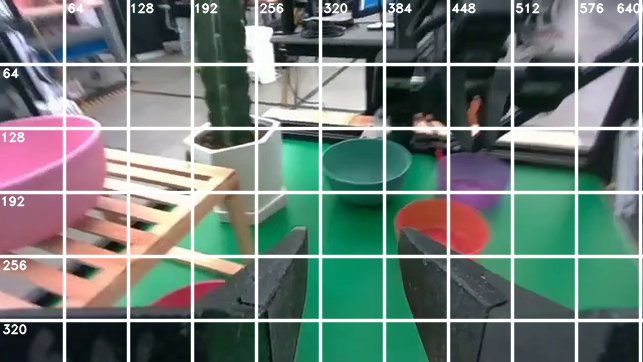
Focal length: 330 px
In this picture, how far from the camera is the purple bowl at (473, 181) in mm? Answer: Estimated at 593 mm.
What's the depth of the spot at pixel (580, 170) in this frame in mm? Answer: Around 616 mm.
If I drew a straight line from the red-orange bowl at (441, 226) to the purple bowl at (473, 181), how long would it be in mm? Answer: About 153 mm, straight-line.
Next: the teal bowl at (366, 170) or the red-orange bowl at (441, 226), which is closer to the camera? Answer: That would be the red-orange bowl.
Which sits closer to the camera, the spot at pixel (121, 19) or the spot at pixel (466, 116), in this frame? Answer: Going with the spot at pixel (466, 116).
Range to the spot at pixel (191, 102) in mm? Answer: Somewhere near 3791 mm.
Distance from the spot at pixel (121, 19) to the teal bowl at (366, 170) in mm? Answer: Estimated: 5468 mm.
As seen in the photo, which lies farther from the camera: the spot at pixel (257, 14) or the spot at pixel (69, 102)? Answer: It's the spot at pixel (257, 14).
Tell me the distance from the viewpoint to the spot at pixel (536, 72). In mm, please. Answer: The camera is 308 mm from the spot at pixel (536, 72).
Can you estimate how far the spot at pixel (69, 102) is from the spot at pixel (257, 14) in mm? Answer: Estimated: 2932 mm.
